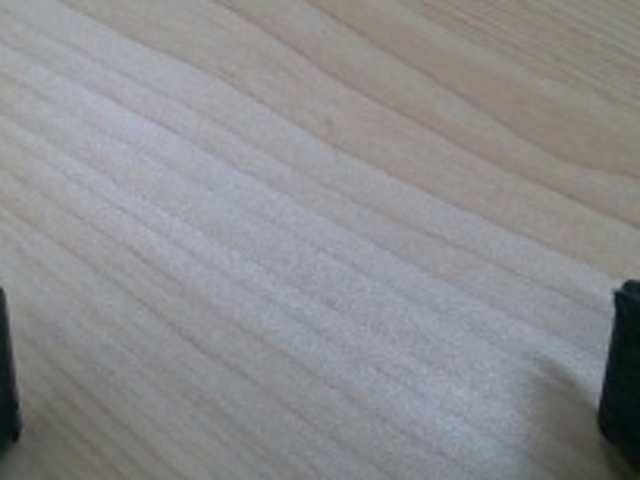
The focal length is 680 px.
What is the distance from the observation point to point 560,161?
0.13 m

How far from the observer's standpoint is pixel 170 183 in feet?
0.38

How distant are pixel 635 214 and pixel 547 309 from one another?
2.6 cm

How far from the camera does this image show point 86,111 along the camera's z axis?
123 millimetres

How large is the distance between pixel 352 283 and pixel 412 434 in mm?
25

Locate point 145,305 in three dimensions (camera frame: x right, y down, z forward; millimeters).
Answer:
(-27, 10, 105)

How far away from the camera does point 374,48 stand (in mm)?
138

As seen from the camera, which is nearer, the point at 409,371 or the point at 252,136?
the point at 409,371

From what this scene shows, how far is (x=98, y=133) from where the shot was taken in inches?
4.77

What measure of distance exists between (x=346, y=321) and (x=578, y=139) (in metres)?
0.06

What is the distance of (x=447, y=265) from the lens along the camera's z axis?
114mm

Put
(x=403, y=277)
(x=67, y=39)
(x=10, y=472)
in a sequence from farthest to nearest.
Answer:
(x=67, y=39)
(x=403, y=277)
(x=10, y=472)

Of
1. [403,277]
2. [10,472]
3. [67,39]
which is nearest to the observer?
[10,472]

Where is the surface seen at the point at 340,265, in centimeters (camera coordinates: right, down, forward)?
(0.3, 0.4, 11.2)

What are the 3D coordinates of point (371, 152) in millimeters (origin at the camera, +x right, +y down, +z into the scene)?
(9, -16, 125)

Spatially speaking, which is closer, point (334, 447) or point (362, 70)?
point (334, 447)

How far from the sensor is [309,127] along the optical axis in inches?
4.97

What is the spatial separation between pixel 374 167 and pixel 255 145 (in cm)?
2.2

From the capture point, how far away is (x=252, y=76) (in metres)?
0.13

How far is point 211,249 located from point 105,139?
0.03 meters

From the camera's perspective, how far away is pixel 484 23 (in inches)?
5.67
